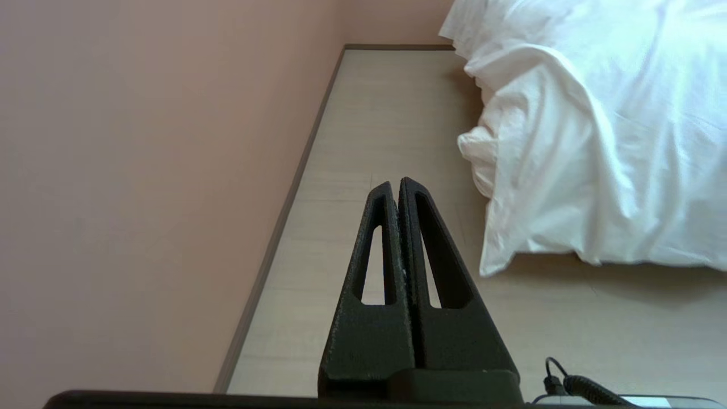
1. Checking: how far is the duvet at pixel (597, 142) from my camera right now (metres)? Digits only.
0.695
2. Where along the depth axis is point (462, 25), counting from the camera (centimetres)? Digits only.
173.1
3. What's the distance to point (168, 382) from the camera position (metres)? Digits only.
0.550
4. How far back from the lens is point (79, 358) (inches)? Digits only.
15.1
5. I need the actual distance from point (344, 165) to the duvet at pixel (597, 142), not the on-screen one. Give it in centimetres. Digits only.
92.9
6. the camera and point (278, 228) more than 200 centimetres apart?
no
